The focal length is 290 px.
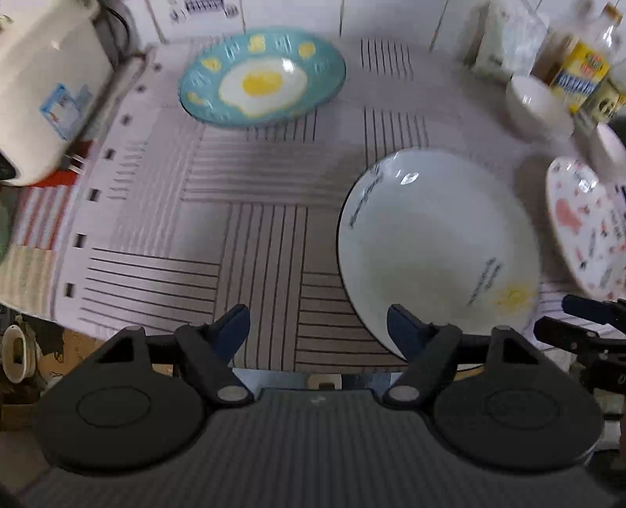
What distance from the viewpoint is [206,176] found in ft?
0.92

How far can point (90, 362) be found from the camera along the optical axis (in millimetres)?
61

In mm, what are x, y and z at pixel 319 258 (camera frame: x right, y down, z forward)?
(2, 9, 262)

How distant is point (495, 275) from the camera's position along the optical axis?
25.4cm

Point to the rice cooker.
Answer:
[43,78]

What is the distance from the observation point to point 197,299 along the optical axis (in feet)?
0.81

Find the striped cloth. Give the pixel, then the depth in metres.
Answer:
(164, 219), 0.266 metres

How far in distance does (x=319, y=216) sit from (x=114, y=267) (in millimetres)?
219

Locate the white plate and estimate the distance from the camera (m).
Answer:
(434, 242), 0.265 m

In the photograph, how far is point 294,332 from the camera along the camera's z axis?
24.1 centimetres

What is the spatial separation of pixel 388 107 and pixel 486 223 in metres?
0.18

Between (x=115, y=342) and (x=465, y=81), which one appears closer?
(x=115, y=342)

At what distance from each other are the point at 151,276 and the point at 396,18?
471 millimetres

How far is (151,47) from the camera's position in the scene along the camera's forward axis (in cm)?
35.0

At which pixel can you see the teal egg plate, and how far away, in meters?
[262, 78], 0.321 meters

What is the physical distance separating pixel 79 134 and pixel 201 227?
272 mm

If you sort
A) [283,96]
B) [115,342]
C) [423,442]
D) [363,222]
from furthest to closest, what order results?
[283,96] → [363,222] → [115,342] → [423,442]

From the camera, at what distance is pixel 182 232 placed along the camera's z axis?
263 mm

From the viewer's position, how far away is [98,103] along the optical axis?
0.31 meters

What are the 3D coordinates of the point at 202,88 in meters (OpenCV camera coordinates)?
(-0.143, -0.201, 0.305)

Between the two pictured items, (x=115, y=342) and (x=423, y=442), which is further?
(x=115, y=342)
